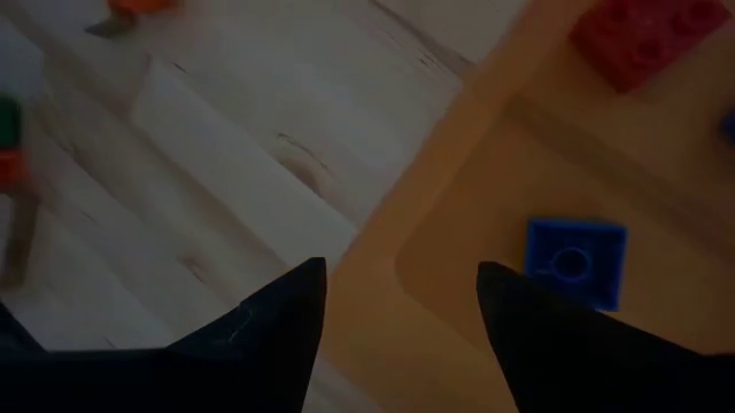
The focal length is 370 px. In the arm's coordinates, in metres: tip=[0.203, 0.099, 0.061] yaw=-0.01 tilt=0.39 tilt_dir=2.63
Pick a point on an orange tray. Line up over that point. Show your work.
Orange tray: pixel (505, 161)
Going straight down, the gripper lands at: (444, 224)
Offset right in the image ~ 0.026 m
Offset up in the image ~ 0.030 m
Image right, in the arm's axes = (cos(yaw), sin(yaw)) = (cos(-0.01), sin(-0.01)) = (1.000, -0.010)
Image up, in the arm's axes = (-sin(yaw), cos(yaw)) = (0.010, 1.000)
Move = offset right * image right + offset up * image up = 0.026 * (1.000, -0.010) + 0.030 * (0.010, 1.000) = (0.026, 0.030) m
Goal = tip + move = (0.203, 0.099) + (0.026, 0.030) = (0.229, 0.129) m
Distance to move = sqrt(0.026**2 + 0.030**2) = 0.040 m
Already lined up (within 0.02 m)? 0.040 >= 0.02, so no
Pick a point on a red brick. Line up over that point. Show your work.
Red brick: pixel (643, 34)
Going straight down, the gripper lands at: (444, 224)
Offset right in the image ~ 0.066 m
Offset up in the image ~ 0.074 m
Image right, in the arm's axes = (cos(yaw), sin(yaw)) = (cos(-0.01), sin(-0.01)) = (1.000, -0.010)
Image up, in the arm's axes = (-sin(yaw), cos(yaw)) = (0.010, 1.000)
Move = offset right * image right + offset up * image up = 0.066 * (1.000, -0.010) + 0.074 * (0.010, 1.000) = (0.067, 0.073) m
Goal = tip + move = (0.203, 0.099) + (0.067, 0.073) = (0.270, 0.172) m
Distance to move = sqrt(0.067**2 + 0.073**2) = 0.099 m
Already lined up (within 0.02 m)? 0.099 >= 0.02, so no
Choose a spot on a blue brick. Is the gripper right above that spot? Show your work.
Blue brick: pixel (574, 262)
Going straight down, the gripper lands at: (444, 224)
Offset right in the image ~ 0.053 m
Offset up in the image ~ -0.006 m
Image right, in the arm's axes = (cos(yaw), sin(yaw)) = (cos(-0.01), sin(-0.01)) = (1.000, -0.010)
Image up, in the arm's axes = (-sin(yaw), cos(yaw)) = (0.010, 1.000)
Move = offset right * image right + offset up * image up = 0.053 * (1.000, -0.010) + (-0.006) * (0.010, 1.000) = (0.053, -0.007) m
Goal = tip + move = (0.203, 0.099) + (0.053, -0.007) = (0.256, 0.092) m
Distance to move = sqrt(0.053**2 + (-0.007)**2) = 0.053 m
Lined up (within 0.02 m)? 0.053 >= 0.02, so no
